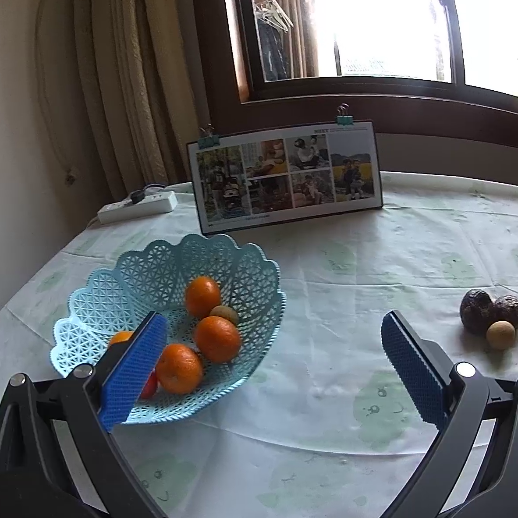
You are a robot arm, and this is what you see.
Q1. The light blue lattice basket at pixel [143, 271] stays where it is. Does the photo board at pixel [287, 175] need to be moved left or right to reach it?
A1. left

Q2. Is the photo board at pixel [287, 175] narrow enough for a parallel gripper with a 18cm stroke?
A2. yep

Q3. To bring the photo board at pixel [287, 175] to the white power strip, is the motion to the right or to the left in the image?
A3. left

